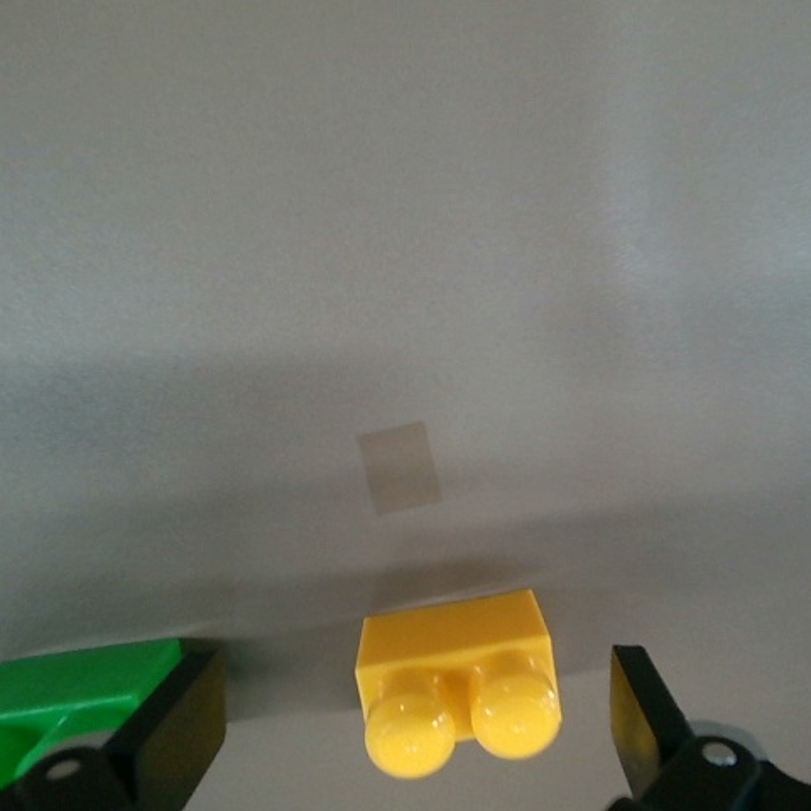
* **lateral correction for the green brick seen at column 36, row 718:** Left: 4.8 in
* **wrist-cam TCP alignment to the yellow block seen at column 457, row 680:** Right: 0.3 in, down: 1.1 in
